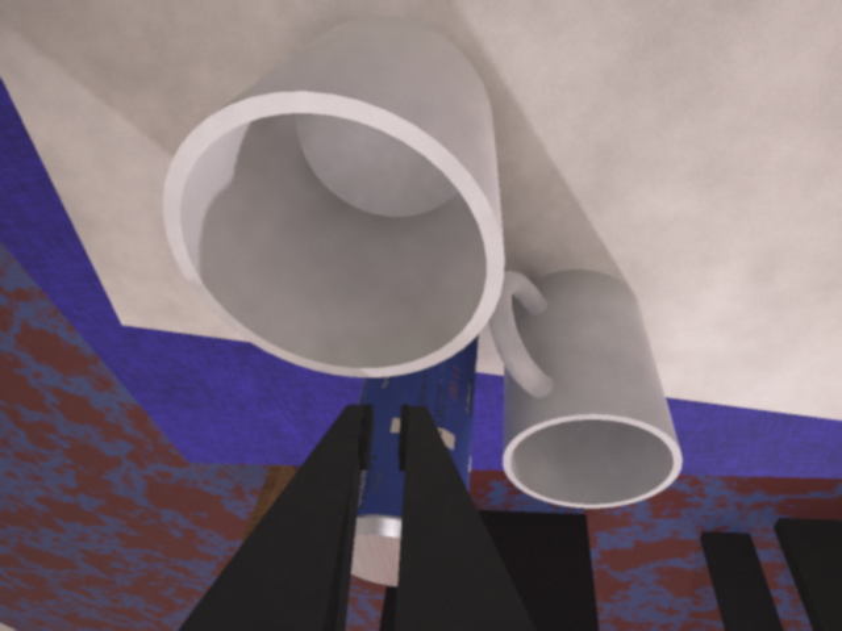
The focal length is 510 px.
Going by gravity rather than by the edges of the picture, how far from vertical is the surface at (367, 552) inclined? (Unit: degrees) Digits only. 90
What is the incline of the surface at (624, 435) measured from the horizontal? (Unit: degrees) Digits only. 90
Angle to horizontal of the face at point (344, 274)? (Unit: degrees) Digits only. 87
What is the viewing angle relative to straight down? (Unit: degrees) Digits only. 43
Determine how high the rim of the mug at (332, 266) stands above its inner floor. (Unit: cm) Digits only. 9.0
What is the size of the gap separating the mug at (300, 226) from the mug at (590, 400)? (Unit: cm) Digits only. 1.8
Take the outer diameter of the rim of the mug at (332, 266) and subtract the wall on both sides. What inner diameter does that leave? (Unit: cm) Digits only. 8.9
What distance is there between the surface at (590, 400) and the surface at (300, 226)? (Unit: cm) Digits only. 13.4
